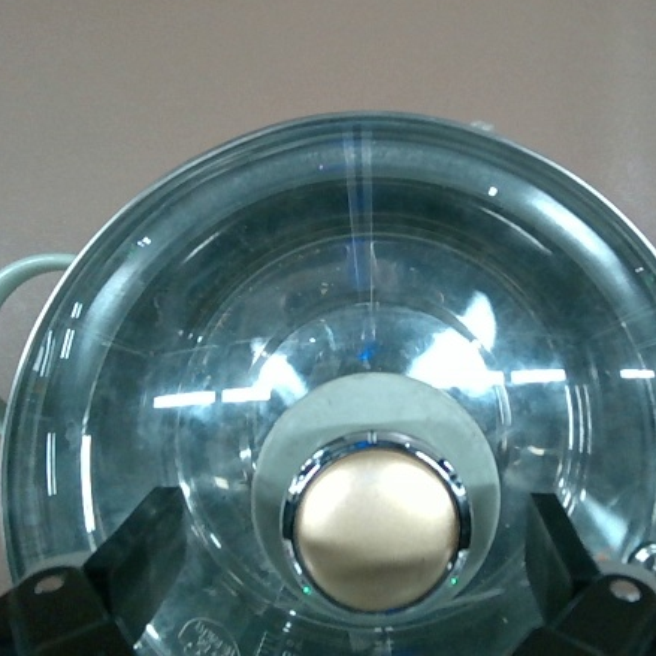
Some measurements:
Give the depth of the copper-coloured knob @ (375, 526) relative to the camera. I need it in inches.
5.0 in from the camera.
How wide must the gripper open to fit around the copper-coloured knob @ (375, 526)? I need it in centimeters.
Somewhere near 3.6 cm.
